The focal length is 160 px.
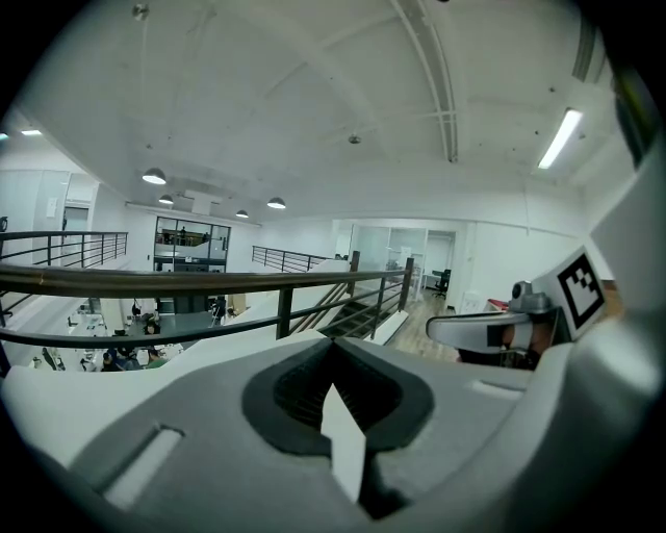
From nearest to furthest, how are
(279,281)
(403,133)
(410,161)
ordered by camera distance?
(279,281), (403,133), (410,161)

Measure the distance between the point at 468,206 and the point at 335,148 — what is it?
356.6 cm

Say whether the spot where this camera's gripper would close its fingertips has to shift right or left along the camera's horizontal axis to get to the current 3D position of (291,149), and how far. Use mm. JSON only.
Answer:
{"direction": "left", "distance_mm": 1107}

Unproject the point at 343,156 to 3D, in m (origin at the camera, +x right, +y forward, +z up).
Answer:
(0.281, 3.805, 3.004)

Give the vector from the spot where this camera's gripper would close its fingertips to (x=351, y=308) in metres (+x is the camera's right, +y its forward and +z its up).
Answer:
(0.439, 3.810, -1.044)

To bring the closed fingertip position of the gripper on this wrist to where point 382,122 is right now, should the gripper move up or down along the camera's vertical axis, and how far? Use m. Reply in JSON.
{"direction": "up", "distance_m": 2.996}

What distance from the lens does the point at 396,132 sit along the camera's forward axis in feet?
8.876

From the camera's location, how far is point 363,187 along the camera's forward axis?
4307mm

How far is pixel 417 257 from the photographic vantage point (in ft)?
17.728

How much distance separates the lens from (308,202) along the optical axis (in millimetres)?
5362

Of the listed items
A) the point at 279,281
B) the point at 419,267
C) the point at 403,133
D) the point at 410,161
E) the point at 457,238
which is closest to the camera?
the point at 279,281

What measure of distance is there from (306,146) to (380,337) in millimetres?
4555

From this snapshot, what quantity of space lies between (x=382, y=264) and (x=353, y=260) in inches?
73.11

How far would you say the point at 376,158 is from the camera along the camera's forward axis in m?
3.776

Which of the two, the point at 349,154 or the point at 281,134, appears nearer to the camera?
the point at 281,134

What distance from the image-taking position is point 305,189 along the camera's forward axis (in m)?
5.347

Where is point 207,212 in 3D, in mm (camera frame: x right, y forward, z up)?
(-4958, 5041, 2088)

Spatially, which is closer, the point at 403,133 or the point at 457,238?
the point at 403,133

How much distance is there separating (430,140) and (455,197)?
1.467 meters

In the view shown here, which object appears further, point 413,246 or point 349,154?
point 413,246

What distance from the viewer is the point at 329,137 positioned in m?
3.114

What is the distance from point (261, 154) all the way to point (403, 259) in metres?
5.801

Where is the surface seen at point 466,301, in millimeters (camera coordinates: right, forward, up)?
(2598, 2496, -696)

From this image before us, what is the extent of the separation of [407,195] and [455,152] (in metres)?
1.566

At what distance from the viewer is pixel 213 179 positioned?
173.19 inches

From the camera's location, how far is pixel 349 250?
571.2 cm

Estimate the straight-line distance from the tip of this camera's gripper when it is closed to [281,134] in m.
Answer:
4.436
